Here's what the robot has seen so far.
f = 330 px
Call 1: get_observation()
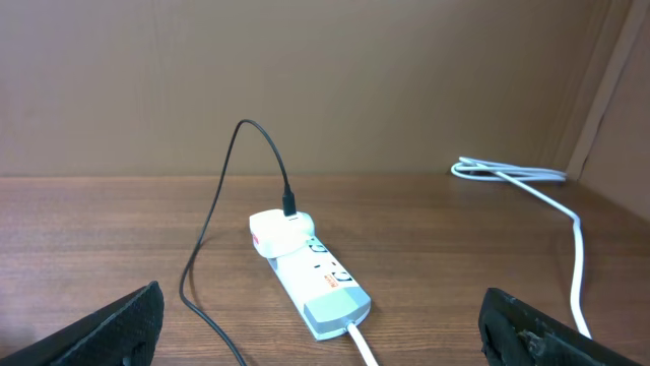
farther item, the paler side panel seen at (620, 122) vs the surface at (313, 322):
The paler side panel seen at (620, 122)
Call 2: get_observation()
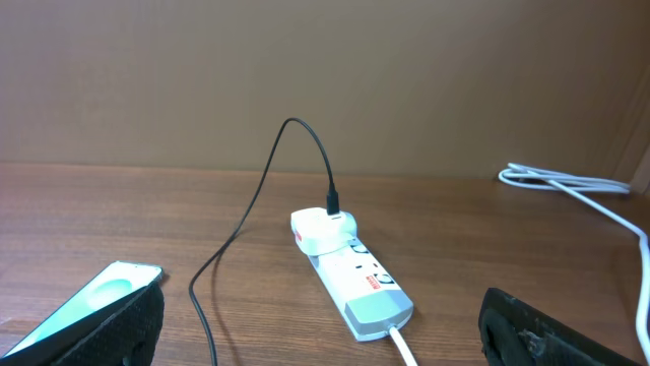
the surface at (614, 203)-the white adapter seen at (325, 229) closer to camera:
The white adapter seen at (325, 229)
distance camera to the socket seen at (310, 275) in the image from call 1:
34.8 cm
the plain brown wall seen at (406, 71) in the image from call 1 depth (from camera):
58.8 cm
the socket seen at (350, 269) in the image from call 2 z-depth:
35.4 cm
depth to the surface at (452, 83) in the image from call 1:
60.3 cm
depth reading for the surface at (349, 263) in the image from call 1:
40.6 cm
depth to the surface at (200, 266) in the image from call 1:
39.4 cm
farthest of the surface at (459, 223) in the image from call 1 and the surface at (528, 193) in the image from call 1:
The surface at (528, 193) in the image from call 1
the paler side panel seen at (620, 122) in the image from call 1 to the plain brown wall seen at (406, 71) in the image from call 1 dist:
39.4 cm
